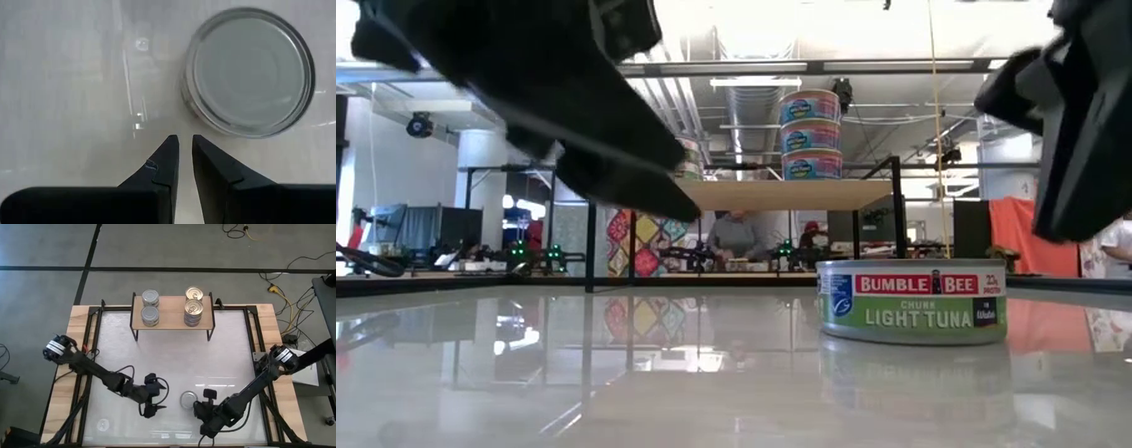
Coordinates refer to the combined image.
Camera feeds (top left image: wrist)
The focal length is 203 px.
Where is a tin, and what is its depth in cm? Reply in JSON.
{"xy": [249, 68], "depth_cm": 11.8}
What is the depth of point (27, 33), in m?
0.15
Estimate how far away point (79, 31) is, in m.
0.16
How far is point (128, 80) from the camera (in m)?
0.15
